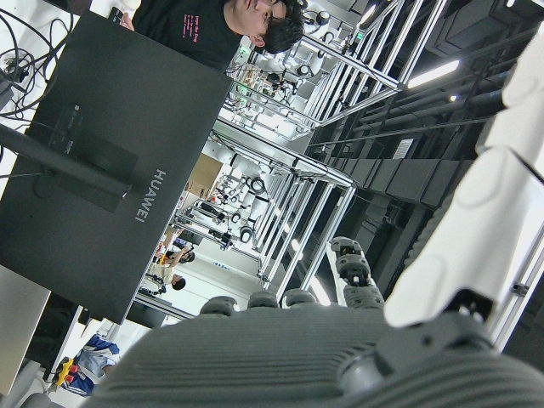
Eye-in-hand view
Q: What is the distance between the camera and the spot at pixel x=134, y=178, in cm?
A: 75.0 cm.
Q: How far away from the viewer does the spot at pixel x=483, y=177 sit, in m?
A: 0.189 m.
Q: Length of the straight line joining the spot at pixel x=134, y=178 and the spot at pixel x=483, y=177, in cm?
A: 67.0 cm.
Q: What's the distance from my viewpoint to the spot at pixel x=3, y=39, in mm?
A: 718 mm.
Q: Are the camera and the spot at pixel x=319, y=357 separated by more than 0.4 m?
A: No.
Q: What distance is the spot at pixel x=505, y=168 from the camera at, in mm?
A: 184 mm.
